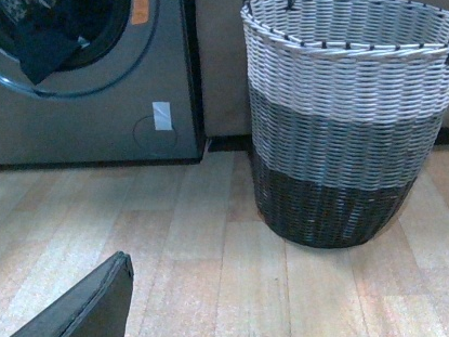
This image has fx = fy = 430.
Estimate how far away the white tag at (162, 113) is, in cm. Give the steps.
True size ~ 6.9 cm
Endpoints: (161, 102), (164, 130)
Apparent size = sqrt((164 - 161)**2 + (130 - 102)**2) = 28 px
Depth = focal length * true size / apparent size = 430 * 6.9 / 28 = 106.0 cm
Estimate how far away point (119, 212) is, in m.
0.970
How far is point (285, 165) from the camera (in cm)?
77.7
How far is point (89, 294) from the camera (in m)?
0.083
